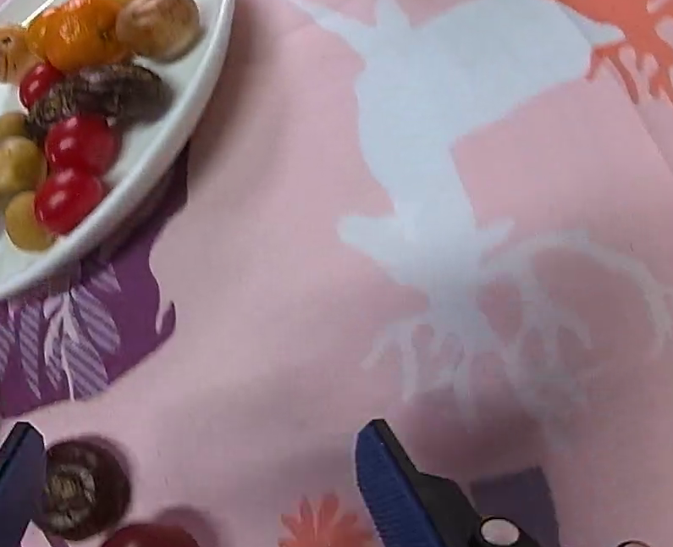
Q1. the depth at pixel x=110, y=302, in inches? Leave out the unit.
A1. 8.1

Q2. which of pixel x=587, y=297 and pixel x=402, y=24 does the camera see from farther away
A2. pixel x=402, y=24

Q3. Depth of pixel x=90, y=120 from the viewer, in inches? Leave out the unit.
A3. 8.2

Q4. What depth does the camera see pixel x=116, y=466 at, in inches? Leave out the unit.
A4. 6.9

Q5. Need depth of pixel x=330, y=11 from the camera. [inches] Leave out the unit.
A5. 8.6

